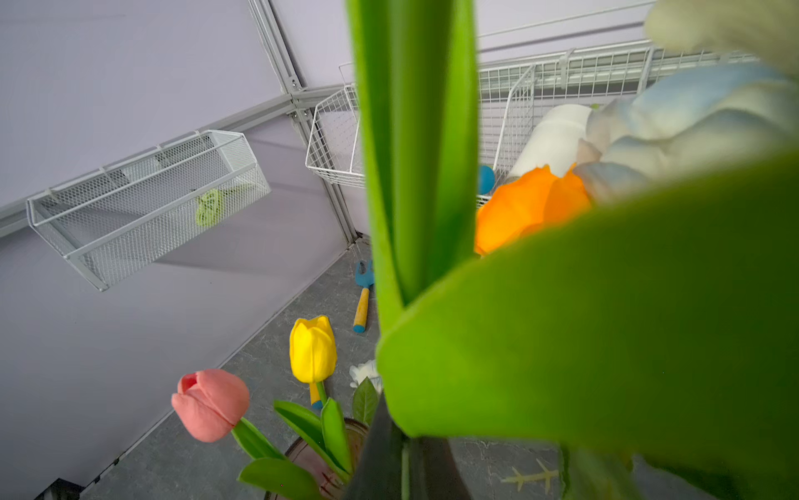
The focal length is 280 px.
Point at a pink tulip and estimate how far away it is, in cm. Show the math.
Pixel: (212, 398)
Endpoints: (192, 373), (232, 429)
Size in pixels = √((232 - 192)² + (429 - 373)²) = 69 px
Physical size ≈ 4.5 cm
Distance from the camera = focal length · physical size / size in pixels = 280 · 4.5 / 69 = 18.3 cm
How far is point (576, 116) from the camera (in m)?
0.27
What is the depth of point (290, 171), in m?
0.69
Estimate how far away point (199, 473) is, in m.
0.45
